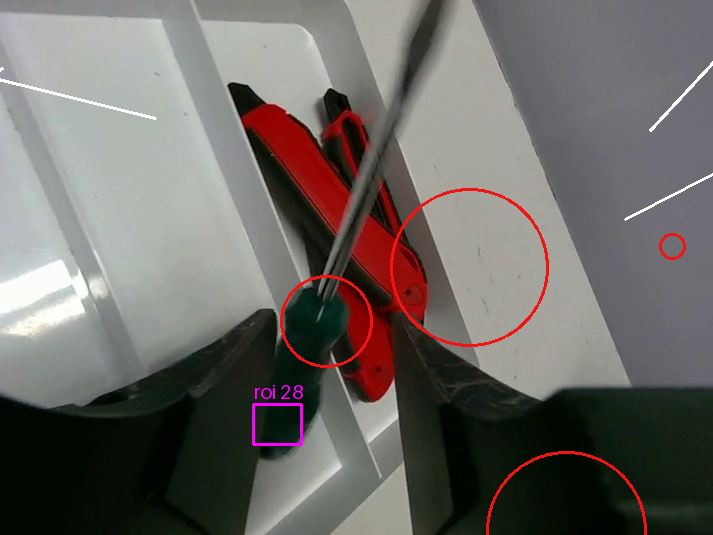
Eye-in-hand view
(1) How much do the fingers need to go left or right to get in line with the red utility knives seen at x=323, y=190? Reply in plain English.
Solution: Measured sideways from the fingers, the position of the red utility knives seen at x=323, y=190 is 0.8 centimeters left.
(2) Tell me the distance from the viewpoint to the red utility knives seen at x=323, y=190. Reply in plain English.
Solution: The red utility knives seen at x=323, y=190 is at a depth of 22.9 centimeters.
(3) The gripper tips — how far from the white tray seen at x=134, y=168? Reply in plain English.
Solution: Measured from the fingertips, the white tray seen at x=134, y=168 is 12.5 centimeters away.
